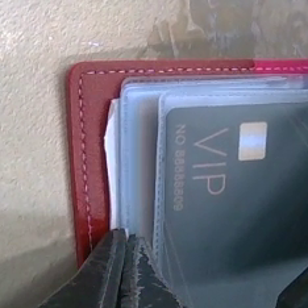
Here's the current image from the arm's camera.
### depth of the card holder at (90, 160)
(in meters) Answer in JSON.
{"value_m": 0.142}

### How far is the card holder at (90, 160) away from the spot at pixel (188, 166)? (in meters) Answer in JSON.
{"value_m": 0.027}

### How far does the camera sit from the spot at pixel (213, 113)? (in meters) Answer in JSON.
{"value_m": 0.138}

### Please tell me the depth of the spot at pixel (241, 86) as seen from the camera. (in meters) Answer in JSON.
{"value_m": 0.147}

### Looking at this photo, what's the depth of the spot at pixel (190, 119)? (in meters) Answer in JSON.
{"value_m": 0.137}

